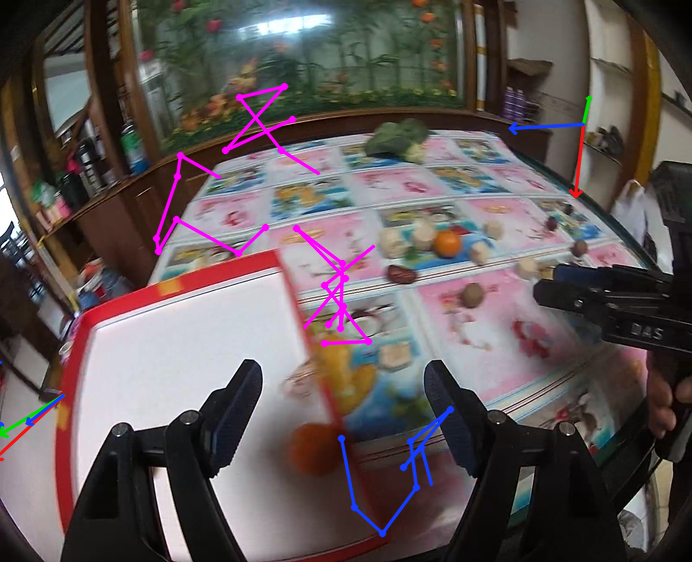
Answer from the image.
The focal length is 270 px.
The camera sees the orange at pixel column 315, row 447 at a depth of 0.130 metres.
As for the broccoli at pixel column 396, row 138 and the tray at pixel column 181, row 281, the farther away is the broccoli.
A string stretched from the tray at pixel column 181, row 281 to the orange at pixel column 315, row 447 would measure 0.207 metres.
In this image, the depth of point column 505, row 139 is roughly 1.152 metres.
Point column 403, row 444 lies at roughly 0.150 metres from the camera.
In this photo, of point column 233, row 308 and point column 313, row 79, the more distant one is point column 313, row 79.
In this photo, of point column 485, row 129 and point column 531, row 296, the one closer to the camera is point column 531, row 296.
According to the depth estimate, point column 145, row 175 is 0.991 metres from the camera.
